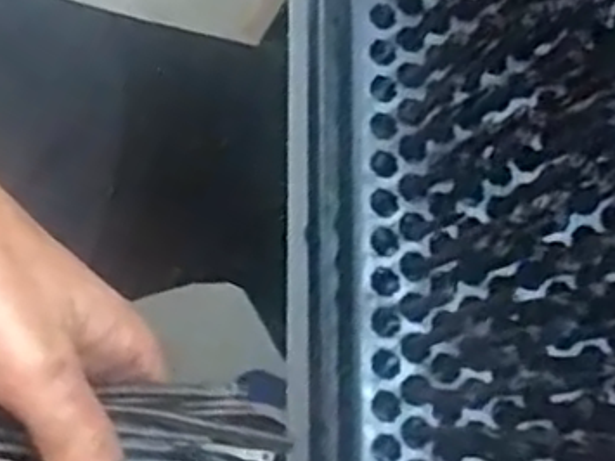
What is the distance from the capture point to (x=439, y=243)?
0.996 feet

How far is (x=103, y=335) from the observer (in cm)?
26.2

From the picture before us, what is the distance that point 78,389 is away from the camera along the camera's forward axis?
24.5 cm

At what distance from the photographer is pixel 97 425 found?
0.247 meters

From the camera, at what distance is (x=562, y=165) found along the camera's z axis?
0.316m

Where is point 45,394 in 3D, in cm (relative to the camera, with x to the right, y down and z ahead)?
(-6.5, 4.1, 23.7)

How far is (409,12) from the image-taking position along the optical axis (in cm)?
31.3

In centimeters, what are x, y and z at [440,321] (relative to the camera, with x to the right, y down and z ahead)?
(3.6, 2.6, 29.9)

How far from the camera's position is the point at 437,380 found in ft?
0.972

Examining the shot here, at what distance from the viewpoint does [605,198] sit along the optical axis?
1.050 ft

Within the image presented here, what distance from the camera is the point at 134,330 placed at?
10.60 inches

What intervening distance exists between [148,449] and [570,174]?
0.492ft

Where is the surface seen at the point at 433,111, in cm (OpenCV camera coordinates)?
(3.6, -3.6, 30.9)
